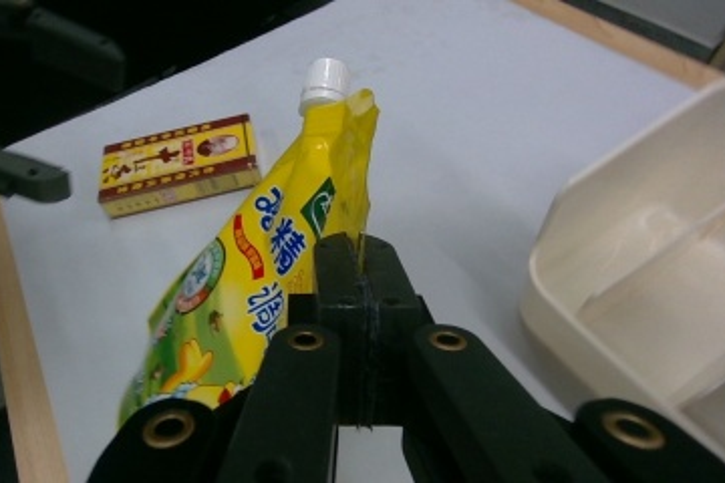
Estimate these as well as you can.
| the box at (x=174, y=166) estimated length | 11.9 cm |
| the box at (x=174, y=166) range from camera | 32.6 cm |
